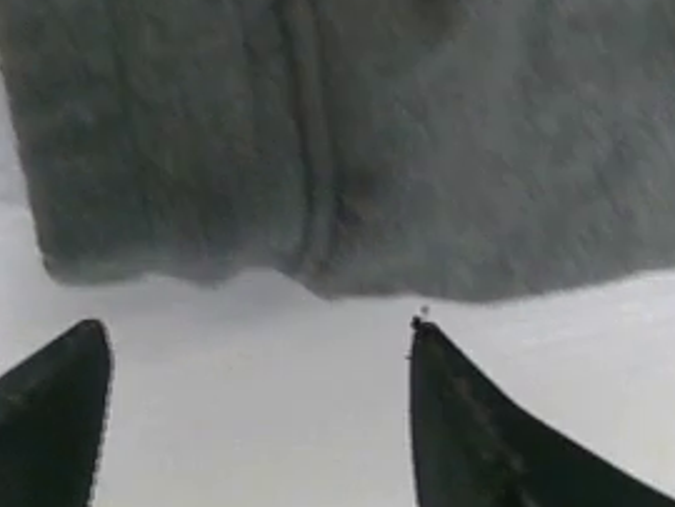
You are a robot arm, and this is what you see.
closer one (pixel (466, 413), pixel (303, 246))	pixel (466, 413)
line length pixel (466, 413) to pixel (446, 320)	5.3 in
pixel (13, 420) distance from viewpoint	4.0 in
